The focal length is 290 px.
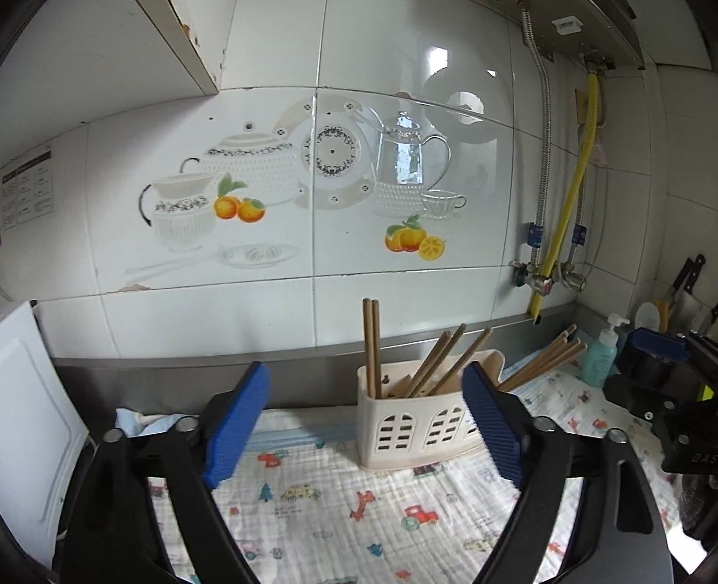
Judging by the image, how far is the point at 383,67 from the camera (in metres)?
0.301

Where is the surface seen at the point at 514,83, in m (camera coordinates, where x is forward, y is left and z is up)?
(0.353, -0.273, 0.368)

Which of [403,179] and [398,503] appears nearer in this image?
[398,503]

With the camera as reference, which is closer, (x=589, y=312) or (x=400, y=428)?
(x=400, y=428)

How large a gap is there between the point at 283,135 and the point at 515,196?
1.277 feet

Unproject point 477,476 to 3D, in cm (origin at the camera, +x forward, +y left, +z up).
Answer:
(31.1, -16.1, -25.4)

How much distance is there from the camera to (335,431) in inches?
15.64

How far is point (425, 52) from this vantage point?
0.993ft

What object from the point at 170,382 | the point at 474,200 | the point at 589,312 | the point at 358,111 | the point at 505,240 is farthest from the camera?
the point at 589,312

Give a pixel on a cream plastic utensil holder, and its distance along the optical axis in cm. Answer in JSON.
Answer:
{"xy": [416, 427], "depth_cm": 30.4}

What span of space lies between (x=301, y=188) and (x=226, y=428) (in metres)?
0.312

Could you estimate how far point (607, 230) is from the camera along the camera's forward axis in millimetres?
486

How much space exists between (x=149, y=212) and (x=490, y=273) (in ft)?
1.769

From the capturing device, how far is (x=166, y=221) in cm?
29.7

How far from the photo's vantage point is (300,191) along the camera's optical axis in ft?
1.107

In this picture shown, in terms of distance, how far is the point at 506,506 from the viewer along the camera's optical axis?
0.256m

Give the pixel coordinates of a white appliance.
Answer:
(21,415)

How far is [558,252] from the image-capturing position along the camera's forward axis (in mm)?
482

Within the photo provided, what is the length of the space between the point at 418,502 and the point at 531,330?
1.398 ft
